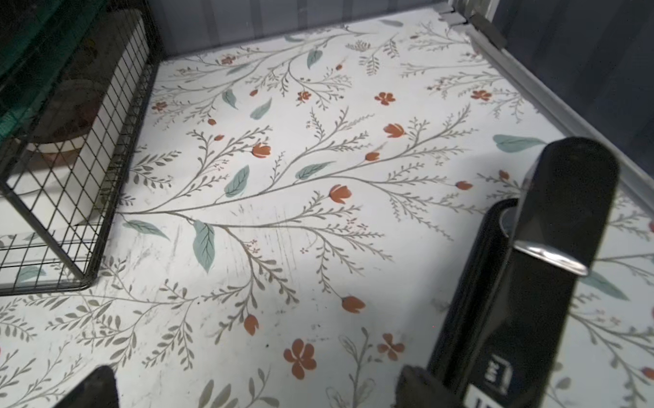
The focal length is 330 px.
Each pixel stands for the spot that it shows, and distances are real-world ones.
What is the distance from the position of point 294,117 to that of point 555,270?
0.208 m

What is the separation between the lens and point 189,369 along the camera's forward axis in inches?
6.53

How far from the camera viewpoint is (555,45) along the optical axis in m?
0.333

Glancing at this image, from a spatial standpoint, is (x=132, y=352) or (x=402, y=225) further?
(x=402, y=225)

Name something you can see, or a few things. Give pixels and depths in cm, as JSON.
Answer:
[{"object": "glossy black bar", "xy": [530, 275], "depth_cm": 15.3}]

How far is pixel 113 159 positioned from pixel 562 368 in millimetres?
311

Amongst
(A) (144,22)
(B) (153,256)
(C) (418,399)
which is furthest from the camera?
(A) (144,22)

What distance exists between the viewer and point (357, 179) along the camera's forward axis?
0.248 meters

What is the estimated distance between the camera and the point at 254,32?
388mm

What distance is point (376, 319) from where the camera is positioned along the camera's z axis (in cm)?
18.9

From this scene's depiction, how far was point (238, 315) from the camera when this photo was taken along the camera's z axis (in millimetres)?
185

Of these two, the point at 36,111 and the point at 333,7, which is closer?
the point at 36,111

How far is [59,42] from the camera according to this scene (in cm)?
17.9

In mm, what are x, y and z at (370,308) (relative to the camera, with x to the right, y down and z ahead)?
(22, 55, 193)

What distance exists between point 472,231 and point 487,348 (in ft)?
0.317

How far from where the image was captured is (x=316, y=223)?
0.224 m

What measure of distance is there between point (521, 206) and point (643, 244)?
105 mm

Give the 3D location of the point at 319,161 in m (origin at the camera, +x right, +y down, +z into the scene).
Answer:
(-0.008, -0.031, 0.258)
